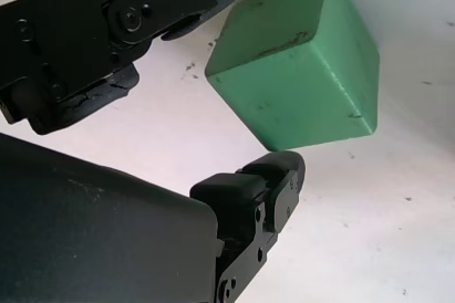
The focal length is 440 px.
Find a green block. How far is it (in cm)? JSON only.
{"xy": [298, 60], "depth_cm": 14.6}
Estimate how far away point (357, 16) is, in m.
0.18
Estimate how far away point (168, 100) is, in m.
0.27
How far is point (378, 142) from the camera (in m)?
0.23
